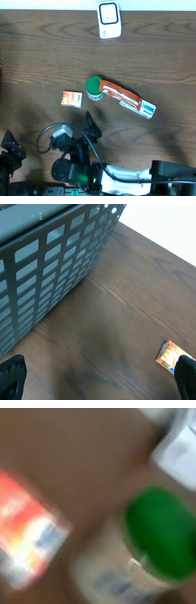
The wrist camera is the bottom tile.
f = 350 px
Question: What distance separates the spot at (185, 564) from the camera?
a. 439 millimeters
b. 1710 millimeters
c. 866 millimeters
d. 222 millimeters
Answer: d.

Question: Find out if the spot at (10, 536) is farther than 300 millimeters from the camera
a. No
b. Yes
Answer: a.

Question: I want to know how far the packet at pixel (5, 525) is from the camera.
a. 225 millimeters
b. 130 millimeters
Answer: a.

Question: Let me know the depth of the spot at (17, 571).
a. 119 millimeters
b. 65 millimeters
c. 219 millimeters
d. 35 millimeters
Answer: c.

